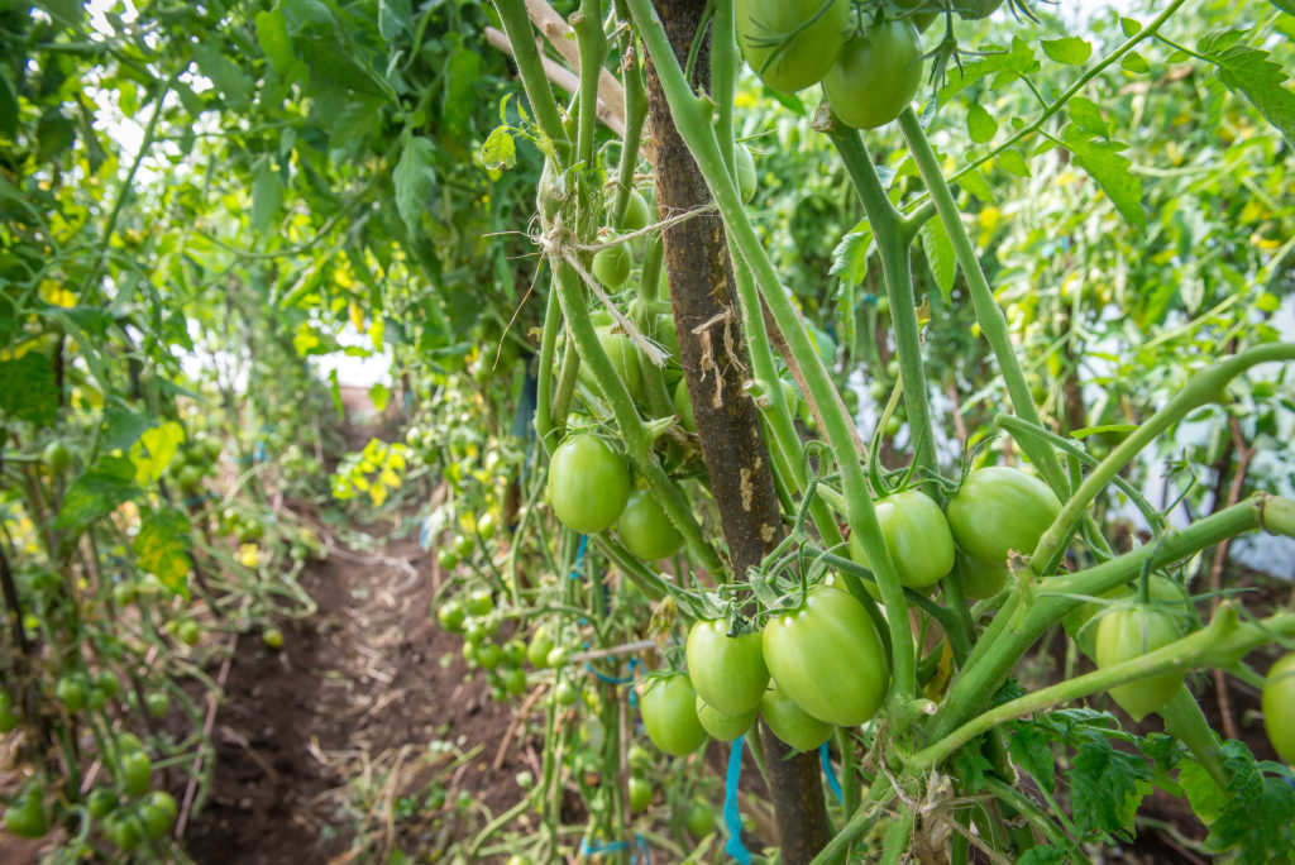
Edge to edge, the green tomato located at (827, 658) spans 0.05 m.
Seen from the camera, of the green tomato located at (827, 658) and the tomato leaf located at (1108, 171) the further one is the tomato leaf.
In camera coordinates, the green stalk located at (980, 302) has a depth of 0.43 m.
